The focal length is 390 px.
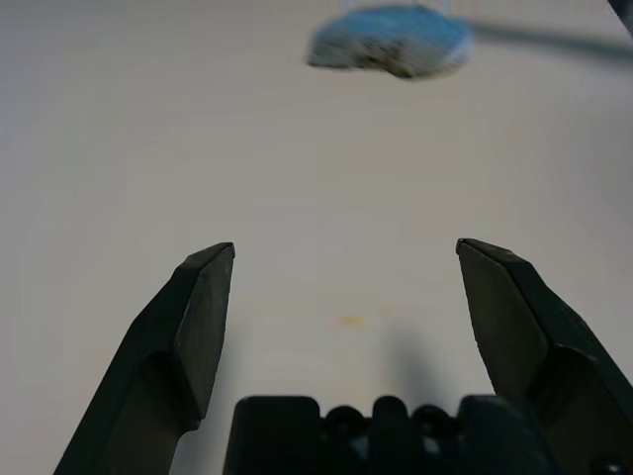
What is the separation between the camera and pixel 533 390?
0.083 metres

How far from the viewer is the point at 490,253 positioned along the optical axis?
0.106 meters

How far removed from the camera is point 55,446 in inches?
5.73

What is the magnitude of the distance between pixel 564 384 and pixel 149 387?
0.081m

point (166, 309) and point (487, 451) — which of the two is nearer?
point (487, 451)

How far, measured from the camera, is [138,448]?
6.8 centimetres

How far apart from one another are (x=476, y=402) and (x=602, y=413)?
0.081 feet

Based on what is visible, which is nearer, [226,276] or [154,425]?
[154,425]

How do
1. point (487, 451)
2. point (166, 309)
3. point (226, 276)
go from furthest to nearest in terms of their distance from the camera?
point (226, 276), point (166, 309), point (487, 451)

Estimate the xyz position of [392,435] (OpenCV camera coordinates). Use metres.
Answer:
(0.012, 0.030, 0.060)

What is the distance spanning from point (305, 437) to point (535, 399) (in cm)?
5.5

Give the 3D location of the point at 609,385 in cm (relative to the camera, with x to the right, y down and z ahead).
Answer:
(5.1, 2.5, 6.8)

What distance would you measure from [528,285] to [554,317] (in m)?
0.010

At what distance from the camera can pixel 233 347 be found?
0.180m

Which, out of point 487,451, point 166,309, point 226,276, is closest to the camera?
point 487,451

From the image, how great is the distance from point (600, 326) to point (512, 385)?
0.130 m

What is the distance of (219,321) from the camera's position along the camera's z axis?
10.7 cm

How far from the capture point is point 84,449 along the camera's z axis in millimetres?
57

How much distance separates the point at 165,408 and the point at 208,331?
0.021 meters

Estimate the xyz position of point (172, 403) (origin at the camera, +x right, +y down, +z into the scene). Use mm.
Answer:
(-30, 34, 81)

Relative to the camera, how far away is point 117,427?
0.061m

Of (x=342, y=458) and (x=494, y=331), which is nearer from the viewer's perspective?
(x=342, y=458)

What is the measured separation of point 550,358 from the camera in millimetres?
77
